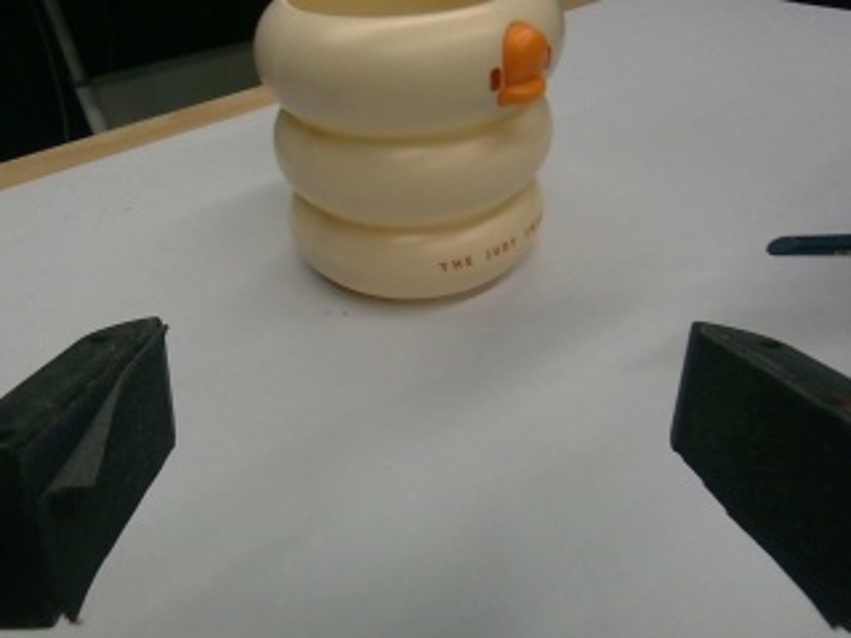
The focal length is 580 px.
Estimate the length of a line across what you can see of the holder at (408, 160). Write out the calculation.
Actual size ≈ 9.4 cm
Opposite edges: (275, 150), (549, 150)
Size in pixels = 549 - 275 = 274 px
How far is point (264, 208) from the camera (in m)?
0.284
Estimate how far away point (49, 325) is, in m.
0.228
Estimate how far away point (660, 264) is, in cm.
22.5
